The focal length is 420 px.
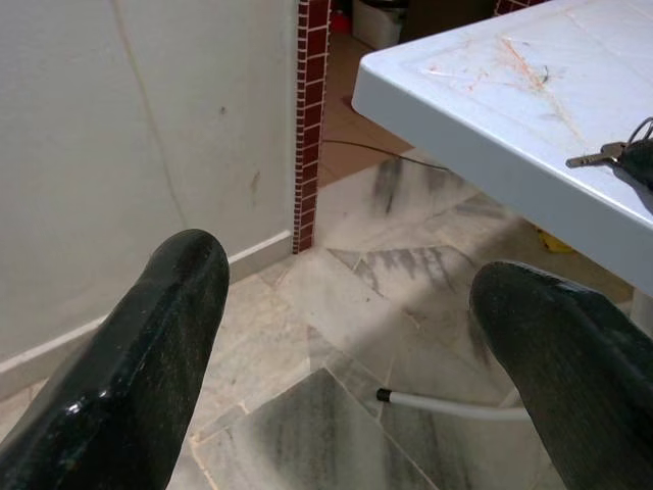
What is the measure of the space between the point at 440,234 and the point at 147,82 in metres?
0.874

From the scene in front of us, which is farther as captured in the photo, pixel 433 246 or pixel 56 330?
pixel 433 246

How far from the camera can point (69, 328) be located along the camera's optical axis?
834mm

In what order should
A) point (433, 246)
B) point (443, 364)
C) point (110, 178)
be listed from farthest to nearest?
point (433, 246) > point (443, 364) > point (110, 178)

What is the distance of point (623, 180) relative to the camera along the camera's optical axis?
0.867ft

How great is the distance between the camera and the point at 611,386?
0.061 metres

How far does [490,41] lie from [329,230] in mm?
814

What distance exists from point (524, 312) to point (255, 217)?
0.920m

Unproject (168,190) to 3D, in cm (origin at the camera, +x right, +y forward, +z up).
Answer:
(-31.1, 78.9, 9.9)

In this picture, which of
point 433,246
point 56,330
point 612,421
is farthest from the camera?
point 433,246

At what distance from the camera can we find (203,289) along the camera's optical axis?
0.083 m

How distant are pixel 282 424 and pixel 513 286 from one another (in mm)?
848

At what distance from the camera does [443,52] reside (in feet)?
1.270

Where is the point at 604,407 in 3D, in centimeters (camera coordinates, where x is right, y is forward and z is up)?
(4.1, 6.2, -2.5)

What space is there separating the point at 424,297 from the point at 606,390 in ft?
3.362

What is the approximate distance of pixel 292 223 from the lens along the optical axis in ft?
3.474

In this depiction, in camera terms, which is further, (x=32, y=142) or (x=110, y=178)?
(x=110, y=178)

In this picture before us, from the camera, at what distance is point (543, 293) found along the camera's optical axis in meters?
0.078

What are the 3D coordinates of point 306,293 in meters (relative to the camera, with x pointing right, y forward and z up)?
(-0.062, 1.043, -0.130)

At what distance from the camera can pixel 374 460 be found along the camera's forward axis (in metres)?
0.814

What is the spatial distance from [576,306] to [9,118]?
0.707 m

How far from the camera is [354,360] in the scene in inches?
36.72
